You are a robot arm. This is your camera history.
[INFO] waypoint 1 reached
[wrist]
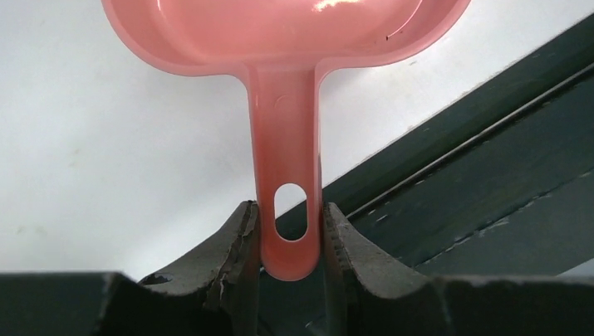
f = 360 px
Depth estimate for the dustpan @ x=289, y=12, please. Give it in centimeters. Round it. approximately 15 cm
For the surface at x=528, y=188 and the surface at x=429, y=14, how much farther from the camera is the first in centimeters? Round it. approximately 14 cm
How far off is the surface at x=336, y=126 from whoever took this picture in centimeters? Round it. approximately 28 cm
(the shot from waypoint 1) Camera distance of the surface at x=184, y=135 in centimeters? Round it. approximately 29 cm
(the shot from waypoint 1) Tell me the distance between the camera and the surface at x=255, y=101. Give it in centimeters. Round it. approximately 12 cm
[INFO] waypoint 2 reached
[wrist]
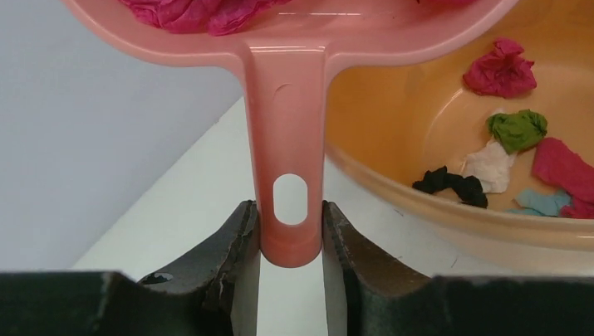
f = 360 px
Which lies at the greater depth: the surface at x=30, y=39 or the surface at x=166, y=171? the surface at x=166, y=171
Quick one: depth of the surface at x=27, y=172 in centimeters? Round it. approximately 41 cm
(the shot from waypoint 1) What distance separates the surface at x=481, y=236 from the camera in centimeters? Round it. approximately 28 cm
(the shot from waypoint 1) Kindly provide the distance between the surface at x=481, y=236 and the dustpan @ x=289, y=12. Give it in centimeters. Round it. approximately 24 cm
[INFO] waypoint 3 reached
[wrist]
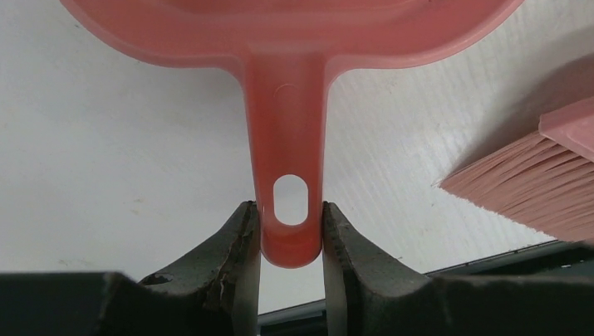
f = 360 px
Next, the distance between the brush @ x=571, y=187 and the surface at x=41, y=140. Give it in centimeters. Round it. approximately 29 cm
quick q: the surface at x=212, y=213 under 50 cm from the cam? yep
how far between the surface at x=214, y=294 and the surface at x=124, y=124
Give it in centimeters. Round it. approximately 16 cm
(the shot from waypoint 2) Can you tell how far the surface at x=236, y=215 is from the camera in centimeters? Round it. approximately 12 cm
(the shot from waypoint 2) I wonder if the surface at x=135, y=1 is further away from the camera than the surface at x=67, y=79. nope
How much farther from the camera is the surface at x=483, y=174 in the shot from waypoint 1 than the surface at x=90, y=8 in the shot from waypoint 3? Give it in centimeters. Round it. 17 cm
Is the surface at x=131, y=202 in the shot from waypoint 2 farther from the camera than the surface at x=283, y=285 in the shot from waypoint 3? yep
